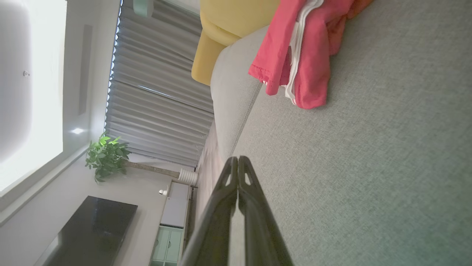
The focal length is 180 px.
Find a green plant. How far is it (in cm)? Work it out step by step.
Pixel: (105, 155)
Opposite edges: (97, 141), (118, 172)
Span in the image = √((118 − 97)² + (172 − 141)²) = 37 px
Actual span ≈ 65.6 cm
Depth = focal length × actual span / span in the image = 180 × 65.6 / 37 = 319.1 cm
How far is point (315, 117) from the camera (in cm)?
19.8
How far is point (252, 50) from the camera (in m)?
0.655
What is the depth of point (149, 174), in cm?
353.9
